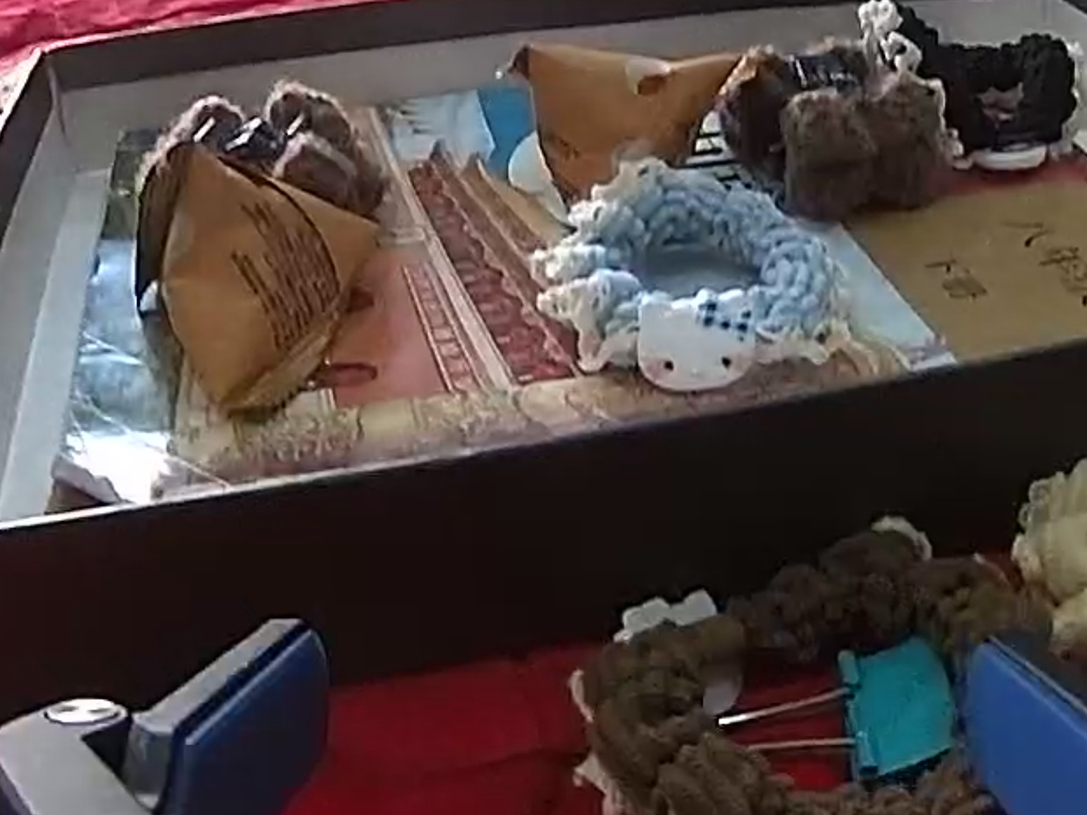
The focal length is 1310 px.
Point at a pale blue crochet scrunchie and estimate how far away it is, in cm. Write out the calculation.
Position in the image: (709, 335)
Edges: (544, 248), (841, 312)
Apparent size = √((841 - 544)² + (312 - 248)²) = 304 px
Actual size ≈ 6.2 cm
Depth = focal length · actual size / apparent size = 1310 · 6.2 / 304 = 26.7 cm
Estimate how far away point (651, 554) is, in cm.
20.0
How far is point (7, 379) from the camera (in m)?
0.246
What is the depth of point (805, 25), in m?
0.395
